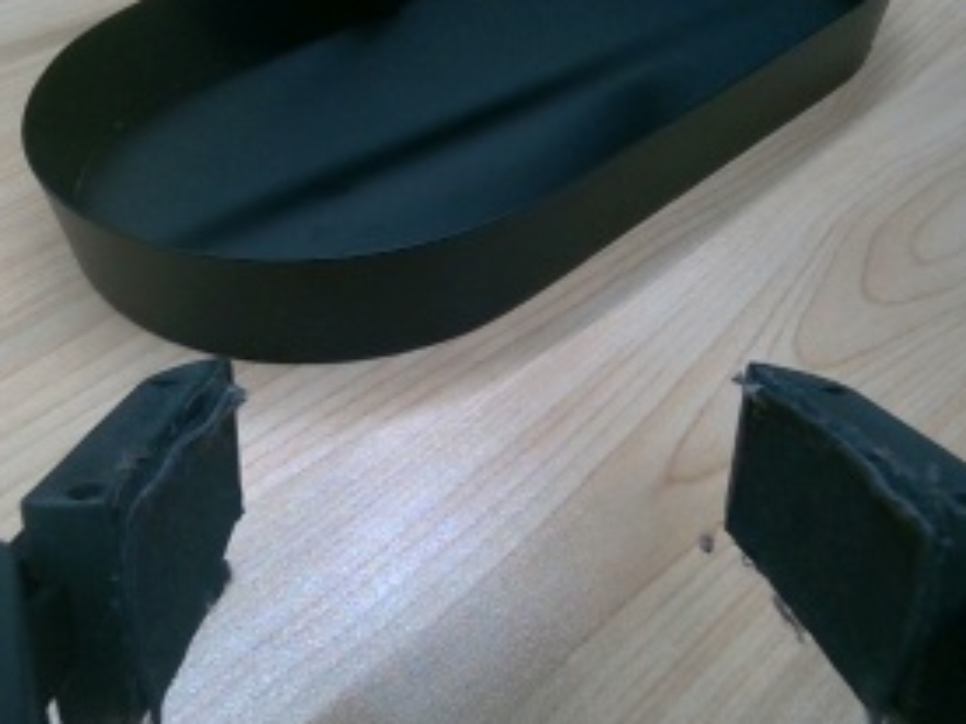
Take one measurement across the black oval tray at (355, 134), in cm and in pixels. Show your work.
True size ≈ 18.7 cm
Edges: (26, 153), (740, 153)
Apparent size = 740 − 26 = 714 px
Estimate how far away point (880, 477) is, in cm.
7.3
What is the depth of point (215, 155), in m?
0.224
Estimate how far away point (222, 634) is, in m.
0.131
